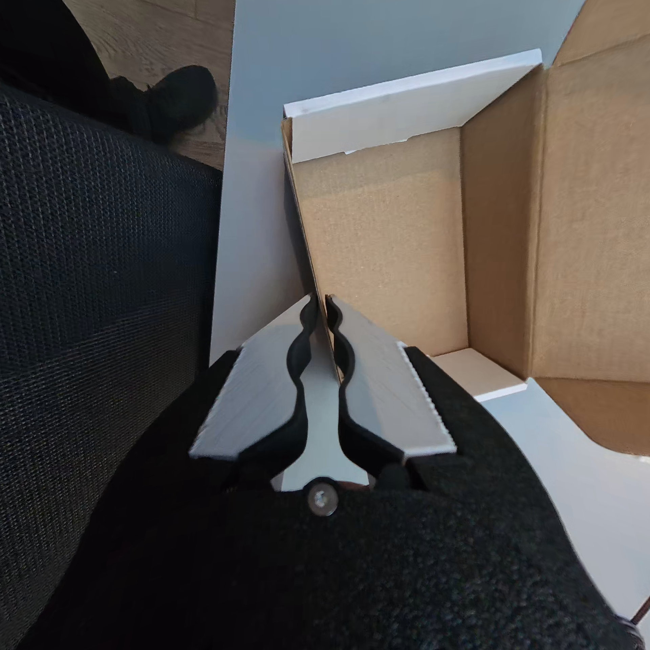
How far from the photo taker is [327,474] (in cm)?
22.7

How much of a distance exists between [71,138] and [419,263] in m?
0.171

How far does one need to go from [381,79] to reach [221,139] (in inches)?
31.36

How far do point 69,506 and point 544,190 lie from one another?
25.7 centimetres

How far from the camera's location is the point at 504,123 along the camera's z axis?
13.0 centimetres

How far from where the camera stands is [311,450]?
218 mm

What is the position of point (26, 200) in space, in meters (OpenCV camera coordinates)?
(-0.093, -0.039, 0.085)

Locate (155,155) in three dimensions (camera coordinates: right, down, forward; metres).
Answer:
(-0.077, -0.076, 0.123)

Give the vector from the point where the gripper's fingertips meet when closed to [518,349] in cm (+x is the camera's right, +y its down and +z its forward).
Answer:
(11.1, 2.8, 0.3)

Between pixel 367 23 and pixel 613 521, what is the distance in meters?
0.502

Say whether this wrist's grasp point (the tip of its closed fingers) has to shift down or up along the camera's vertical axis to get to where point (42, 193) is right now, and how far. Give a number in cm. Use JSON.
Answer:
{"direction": "up", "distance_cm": 2.9}

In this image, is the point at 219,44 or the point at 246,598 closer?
the point at 246,598

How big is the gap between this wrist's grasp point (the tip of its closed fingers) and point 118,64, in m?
0.981

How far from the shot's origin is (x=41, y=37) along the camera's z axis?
0.216 metres

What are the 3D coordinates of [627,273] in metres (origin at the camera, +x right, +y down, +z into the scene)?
(0.135, -0.023, 0.121)

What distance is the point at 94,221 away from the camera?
0.106 meters

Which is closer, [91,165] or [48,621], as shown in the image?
[48,621]

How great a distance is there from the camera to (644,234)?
115 millimetres

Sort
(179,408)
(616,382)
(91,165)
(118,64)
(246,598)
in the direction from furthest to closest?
(118,64) > (616,382) > (91,165) > (179,408) > (246,598)

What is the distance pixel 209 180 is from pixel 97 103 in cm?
52.9

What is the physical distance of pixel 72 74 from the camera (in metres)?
0.271

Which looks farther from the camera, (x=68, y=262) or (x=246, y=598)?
(x=68, y=262)

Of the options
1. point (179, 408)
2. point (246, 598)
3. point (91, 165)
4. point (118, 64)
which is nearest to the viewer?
point (246, 598)

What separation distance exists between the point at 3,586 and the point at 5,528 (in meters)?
0.025

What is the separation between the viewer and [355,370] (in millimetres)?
87

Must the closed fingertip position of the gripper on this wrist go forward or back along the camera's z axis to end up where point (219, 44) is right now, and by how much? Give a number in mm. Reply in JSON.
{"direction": "forward", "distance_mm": 547}

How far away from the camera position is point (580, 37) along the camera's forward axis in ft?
0.344
